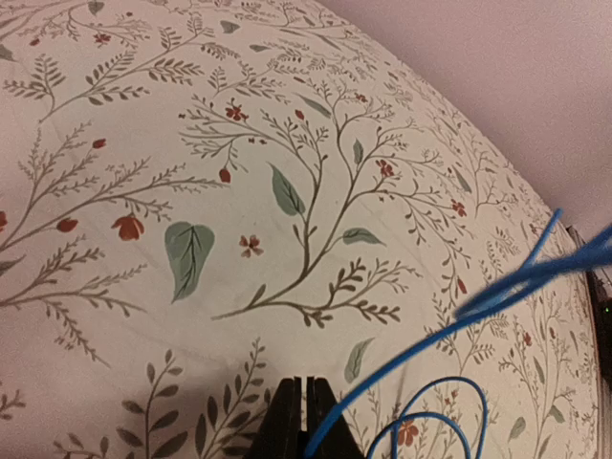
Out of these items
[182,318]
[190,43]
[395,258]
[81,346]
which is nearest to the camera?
[81,346]

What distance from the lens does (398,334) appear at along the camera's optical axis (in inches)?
5.54

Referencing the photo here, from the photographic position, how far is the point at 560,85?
1.192ft

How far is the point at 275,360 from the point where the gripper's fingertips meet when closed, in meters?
0.019

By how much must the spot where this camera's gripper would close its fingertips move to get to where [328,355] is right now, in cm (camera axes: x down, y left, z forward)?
(-0.1, -1.0, 2.6)

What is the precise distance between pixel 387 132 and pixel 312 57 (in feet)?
0.341

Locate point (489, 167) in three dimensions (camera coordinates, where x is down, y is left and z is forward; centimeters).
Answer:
(-6.8, -22.2, 34.2)

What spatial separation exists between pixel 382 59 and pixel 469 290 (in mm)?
327

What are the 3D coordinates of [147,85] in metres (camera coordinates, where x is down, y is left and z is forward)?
(-0.079, 0.088, 0.158)

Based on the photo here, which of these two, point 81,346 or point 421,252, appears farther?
point 421,252

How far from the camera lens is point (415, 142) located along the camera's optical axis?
0.270m

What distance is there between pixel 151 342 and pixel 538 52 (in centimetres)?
57.3

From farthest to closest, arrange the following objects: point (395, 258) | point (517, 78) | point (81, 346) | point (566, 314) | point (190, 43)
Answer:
1. point (517, 78)
2. point (566, 314)
3. point (190, 43)
4. point (395, 258)
5. point (81, 346)

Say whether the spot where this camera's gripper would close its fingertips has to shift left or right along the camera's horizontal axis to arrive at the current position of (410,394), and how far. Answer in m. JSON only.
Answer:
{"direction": "right", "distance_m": 0.047}

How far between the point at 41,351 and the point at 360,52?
1.347 ft

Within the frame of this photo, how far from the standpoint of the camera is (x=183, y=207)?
127 millimetres

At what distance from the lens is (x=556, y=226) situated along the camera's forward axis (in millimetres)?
380

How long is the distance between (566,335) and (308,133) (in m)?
0.295

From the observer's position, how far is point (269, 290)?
0.409 ft

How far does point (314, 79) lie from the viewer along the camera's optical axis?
0.816 ft

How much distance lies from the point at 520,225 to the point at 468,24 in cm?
32.9

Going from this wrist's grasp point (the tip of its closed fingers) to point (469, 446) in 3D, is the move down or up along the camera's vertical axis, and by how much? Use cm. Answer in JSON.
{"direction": "down", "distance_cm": 5.6}

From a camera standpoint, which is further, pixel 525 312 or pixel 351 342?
pixel 525 312

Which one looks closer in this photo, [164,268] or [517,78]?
[164,268]

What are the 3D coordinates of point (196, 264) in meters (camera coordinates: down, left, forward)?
(0.015, 0.040, 0.117)

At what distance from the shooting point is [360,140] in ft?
0.735

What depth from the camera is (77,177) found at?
11.0 centimetres
